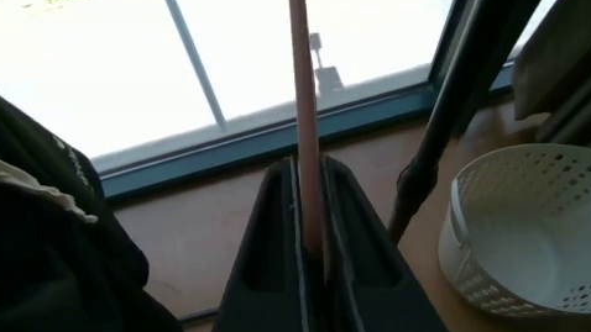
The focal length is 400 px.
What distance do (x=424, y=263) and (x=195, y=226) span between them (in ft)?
2.404

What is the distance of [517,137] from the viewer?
1411 millimetres

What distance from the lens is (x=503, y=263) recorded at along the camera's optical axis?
1.155 meters

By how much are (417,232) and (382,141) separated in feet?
1.138

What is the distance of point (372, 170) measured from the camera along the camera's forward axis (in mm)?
1361

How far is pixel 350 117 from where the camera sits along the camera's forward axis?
1.425 metres

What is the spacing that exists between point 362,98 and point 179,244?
2.639 feet

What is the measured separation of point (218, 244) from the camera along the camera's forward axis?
1.287m

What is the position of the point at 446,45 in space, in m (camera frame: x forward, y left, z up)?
(1.265, -0.459, 0.368)

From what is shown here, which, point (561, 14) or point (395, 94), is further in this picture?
point (395, 94)

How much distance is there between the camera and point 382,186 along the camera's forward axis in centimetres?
132.4

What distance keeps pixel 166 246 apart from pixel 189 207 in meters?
0.152

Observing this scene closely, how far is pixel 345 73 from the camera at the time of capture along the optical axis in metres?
1.332

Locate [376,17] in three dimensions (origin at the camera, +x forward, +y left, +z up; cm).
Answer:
(118.1, -22.9, 42.2)

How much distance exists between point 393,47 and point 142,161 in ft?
3.047

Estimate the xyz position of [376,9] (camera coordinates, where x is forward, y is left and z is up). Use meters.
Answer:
(1.156, -0.224, 0.436)

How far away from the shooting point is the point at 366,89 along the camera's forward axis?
1419 mm

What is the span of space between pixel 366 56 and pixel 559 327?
0.940m

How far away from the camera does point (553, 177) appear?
106.1 centimetres
